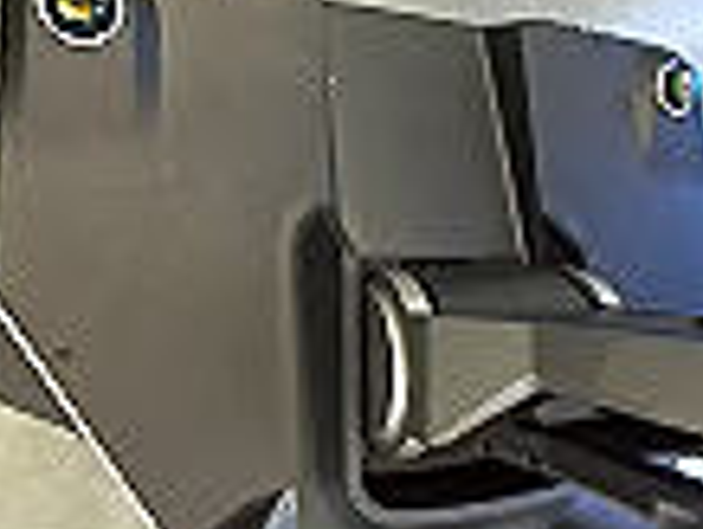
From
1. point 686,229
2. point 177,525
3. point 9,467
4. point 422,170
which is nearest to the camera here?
point 177,525

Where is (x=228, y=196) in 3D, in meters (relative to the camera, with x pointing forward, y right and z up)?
(0.417, -0.086, 0.048)

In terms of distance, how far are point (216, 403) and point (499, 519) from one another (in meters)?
0.228

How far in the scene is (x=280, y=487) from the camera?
0.394 metres

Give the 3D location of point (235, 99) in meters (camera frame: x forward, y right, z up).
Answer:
(0.431, -0.085, 0.121)

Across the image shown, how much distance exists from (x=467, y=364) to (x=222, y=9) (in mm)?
316

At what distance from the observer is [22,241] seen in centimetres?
37.7

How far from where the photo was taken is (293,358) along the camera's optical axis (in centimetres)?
40.7

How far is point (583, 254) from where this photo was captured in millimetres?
507

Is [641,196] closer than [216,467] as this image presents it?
No

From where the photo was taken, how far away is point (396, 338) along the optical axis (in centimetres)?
35.8

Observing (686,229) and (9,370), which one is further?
(686,229)

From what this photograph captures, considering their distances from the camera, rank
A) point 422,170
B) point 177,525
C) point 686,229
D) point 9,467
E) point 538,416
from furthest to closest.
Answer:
point 9,467 → point 686,229 → point 422,170 → point 177,525 → point 538,416

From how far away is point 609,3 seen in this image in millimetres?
934

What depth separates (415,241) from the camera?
491mm

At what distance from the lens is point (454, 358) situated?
0.326 meters

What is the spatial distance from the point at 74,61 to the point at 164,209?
114mm

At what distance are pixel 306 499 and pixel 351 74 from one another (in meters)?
0.346

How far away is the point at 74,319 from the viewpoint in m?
0.380

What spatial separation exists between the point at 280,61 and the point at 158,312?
0.685ft

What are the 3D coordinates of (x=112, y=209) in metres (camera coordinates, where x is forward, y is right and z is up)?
(0.396, -0.159, 0.037)

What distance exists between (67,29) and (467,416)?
1.155 feet

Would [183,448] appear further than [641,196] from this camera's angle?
No
